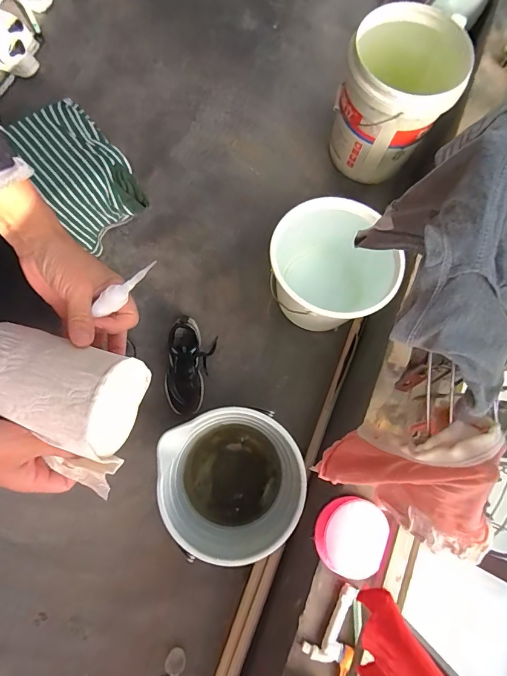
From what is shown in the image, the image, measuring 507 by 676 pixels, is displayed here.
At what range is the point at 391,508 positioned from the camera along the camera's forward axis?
0.34 metres

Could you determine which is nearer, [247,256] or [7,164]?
[7,164]

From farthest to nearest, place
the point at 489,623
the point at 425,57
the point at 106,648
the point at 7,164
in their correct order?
the point at 425,57, the point at 106,648, the point at 489,623, the point at 7,164

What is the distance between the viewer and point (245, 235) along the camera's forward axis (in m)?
1.16

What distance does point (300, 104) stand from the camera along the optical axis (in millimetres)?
1273

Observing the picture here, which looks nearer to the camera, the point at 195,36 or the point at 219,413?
the point at 219,413

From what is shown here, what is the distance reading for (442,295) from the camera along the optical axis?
21.2 cm

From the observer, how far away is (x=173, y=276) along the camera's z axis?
112.0cm

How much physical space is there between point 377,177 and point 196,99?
63.3 centimetres

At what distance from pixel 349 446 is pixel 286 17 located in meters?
1.66

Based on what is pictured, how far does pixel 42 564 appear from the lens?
943mm

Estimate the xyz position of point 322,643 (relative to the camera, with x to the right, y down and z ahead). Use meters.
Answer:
(0.123, 0.546, 0.693)

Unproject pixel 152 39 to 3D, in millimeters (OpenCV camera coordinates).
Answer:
(-339, -1005, 1307)

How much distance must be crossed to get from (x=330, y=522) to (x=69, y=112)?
1098mm

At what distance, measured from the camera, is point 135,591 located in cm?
92.3

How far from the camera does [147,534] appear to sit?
0.96 meters

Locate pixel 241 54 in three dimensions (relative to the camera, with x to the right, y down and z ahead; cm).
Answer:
(-4.2, -95.0, 130.2)

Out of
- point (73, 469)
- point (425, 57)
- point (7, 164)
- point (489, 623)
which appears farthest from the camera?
point (425, 57)

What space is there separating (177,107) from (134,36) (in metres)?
0.32

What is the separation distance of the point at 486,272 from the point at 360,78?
92.9 centimetres

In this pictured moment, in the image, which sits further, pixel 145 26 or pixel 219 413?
pixel 145 26

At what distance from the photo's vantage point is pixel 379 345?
3.306ft

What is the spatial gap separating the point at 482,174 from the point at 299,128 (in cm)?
119.3
